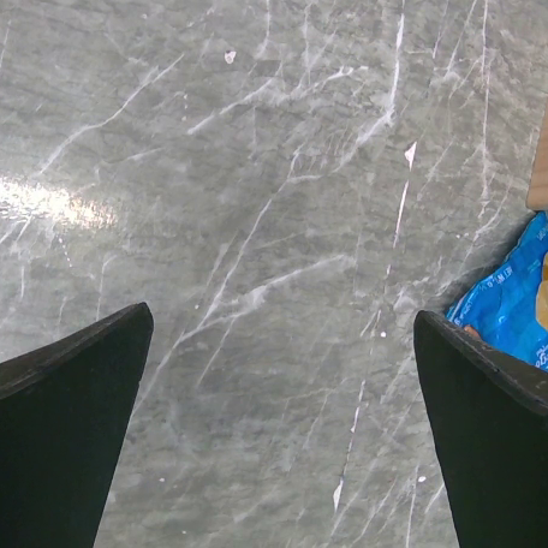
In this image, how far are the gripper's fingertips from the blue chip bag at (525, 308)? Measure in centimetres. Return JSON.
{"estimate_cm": 34.8}
